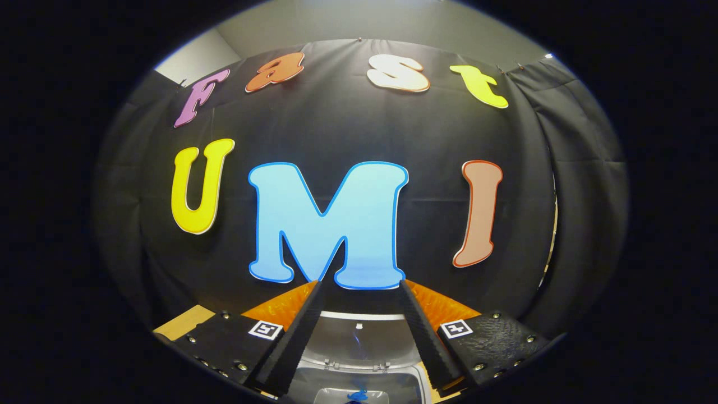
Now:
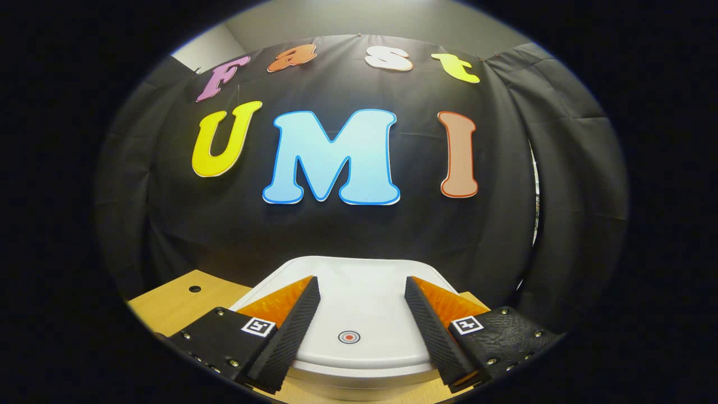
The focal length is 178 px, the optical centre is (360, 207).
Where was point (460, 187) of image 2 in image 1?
[473, 253]
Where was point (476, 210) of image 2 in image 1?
[485, 272]
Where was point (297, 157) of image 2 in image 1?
[281, 233]
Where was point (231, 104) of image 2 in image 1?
[204, 136]
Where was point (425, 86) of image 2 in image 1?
[445, 115]
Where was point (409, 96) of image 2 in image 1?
[425, 133]
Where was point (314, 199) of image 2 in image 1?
[306, 281]
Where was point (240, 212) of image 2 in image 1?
[231, 277]
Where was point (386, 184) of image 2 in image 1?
[390, 269]
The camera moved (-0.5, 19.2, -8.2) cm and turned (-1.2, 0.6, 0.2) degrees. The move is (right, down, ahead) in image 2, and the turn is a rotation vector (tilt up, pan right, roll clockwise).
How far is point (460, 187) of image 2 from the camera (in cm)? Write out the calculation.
Match in image 1: (473, 253)
Lens distortion: too large to triangulate
Depth ~ 45.5 cm
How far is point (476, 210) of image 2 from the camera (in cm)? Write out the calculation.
Match in image 1: (485, 272)
Lens distortion: too large to triangulate
Depth ~ 47.3 cm
